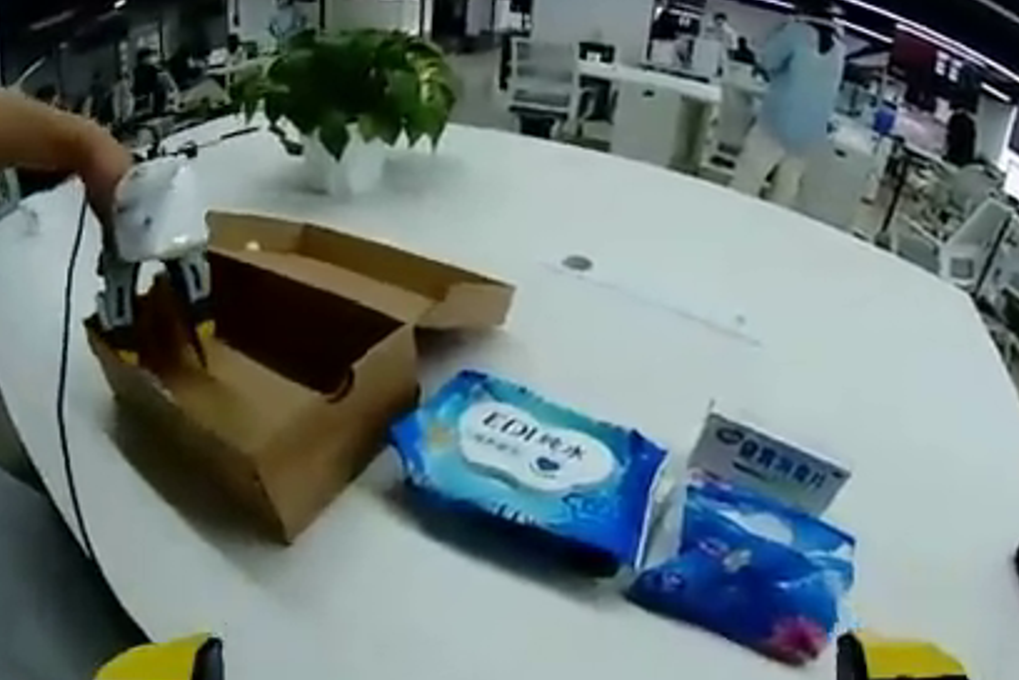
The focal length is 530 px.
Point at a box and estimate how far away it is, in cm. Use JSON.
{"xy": [303, 383], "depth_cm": 43.6}
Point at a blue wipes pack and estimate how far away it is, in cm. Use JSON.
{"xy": [563, 473], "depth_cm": 33.1}
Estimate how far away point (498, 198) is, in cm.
80.3
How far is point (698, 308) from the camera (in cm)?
58.8
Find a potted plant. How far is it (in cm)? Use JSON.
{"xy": [358, 91], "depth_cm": 65.5}
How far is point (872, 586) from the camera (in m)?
0.324
